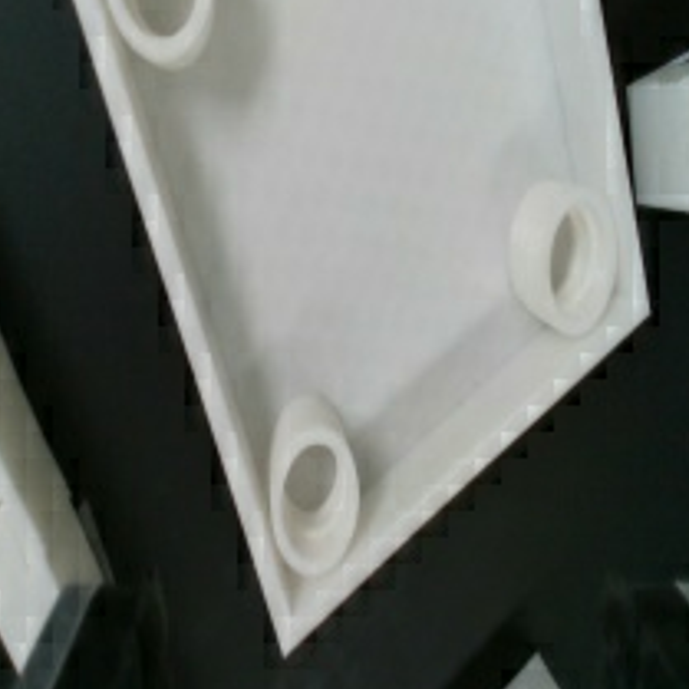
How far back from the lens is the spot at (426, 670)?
About 24.5 cm from the camera.
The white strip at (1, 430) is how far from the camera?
17.2 cm or so.
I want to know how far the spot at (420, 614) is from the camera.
It's 24.1 cm away.
